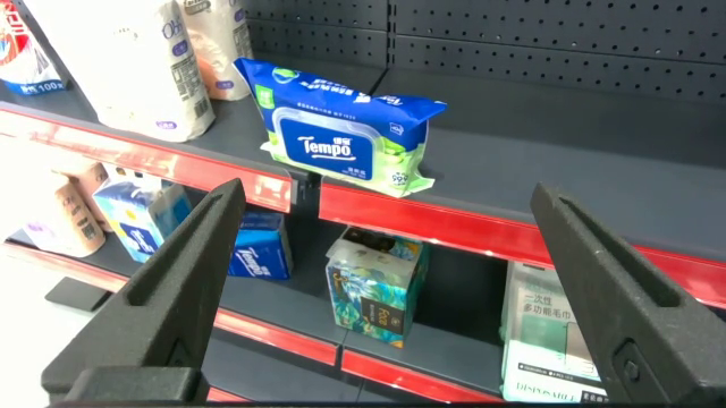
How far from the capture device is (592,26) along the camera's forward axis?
1.603ft

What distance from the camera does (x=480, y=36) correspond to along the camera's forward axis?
1.801 ft

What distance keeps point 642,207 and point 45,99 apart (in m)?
0.788

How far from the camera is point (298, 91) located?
0.375 metres

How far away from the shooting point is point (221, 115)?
0.527 m

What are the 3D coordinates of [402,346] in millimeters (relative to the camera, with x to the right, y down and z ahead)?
(78, 261, 707)

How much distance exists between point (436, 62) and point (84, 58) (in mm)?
473

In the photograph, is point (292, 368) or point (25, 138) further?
point (292, 368)

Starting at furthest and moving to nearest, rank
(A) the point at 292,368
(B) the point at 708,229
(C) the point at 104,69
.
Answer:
1. (A) the point at 292,368
2. (C) the point at 104,69
3. (B) the point at 708,229

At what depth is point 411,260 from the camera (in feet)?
1.999

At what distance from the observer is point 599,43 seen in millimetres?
496

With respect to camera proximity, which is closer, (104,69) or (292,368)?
(104,69)

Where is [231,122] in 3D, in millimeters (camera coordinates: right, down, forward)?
(-176, -117, 512)

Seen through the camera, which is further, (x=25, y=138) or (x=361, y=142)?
(x=25, y=138)

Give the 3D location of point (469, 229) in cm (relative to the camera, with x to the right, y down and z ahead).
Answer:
(11.0, 2.2, 38.1)

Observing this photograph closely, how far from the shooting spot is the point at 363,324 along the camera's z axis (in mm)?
717

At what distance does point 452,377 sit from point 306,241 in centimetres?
44.7

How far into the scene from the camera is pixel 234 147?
473 mm

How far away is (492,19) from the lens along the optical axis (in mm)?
528

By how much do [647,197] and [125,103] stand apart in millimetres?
598

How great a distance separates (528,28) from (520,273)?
0.400 meters

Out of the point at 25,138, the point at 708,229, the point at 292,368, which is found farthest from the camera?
the point at 292,368

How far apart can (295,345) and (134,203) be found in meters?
0.420
